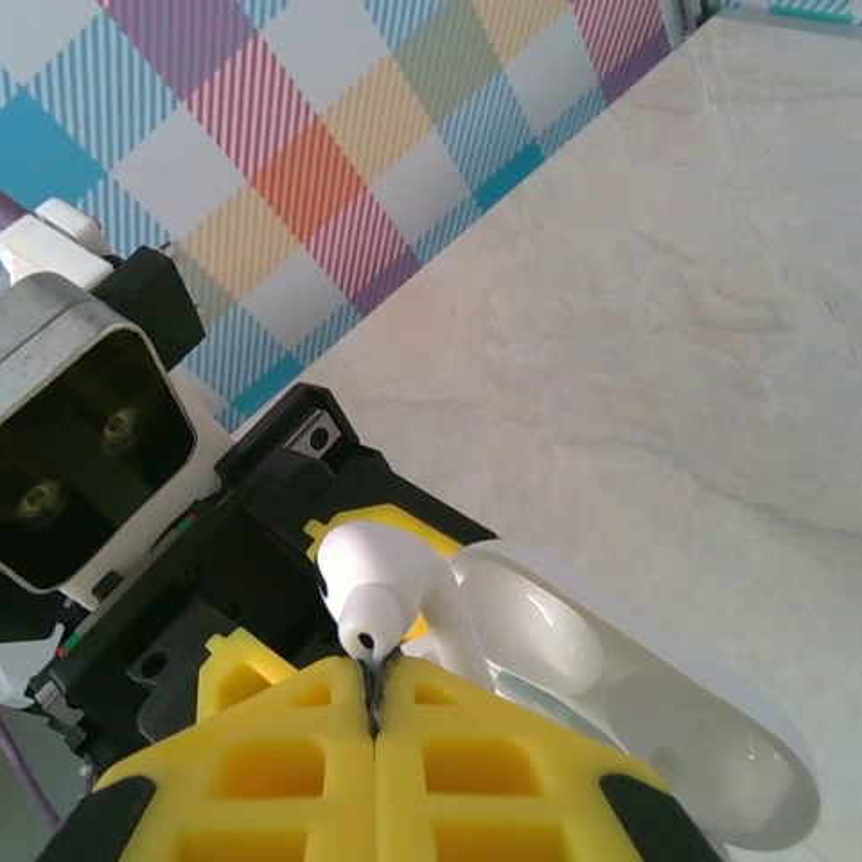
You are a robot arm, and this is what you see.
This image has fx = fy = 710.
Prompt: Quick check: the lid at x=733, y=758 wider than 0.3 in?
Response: yep

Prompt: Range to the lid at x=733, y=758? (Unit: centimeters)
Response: 9.6 cm

